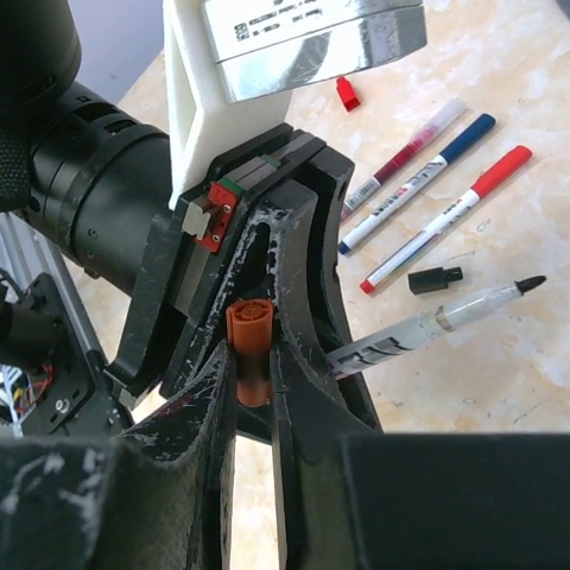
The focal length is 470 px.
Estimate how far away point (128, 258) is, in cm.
15.3
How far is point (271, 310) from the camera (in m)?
0.133
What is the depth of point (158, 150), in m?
0.157
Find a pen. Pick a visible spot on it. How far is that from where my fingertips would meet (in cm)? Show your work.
Where the fingertips would meet: at (257, 352), depth ≈ 14.9 cm
Pen: at (519, 154), depth ≈ 30.2 cm
Ahead = object depth − fingertip depth = 30.2 − 14.9 = 15.3 cm
Right of the fingertips ≈ 16.8 cm
Down from the fingertips ≈ -10.8 cm
Total distance = √(ahead² + right² + down²) = √(15.3² + 16.8² + (-10.8)²) = 25.2 cm
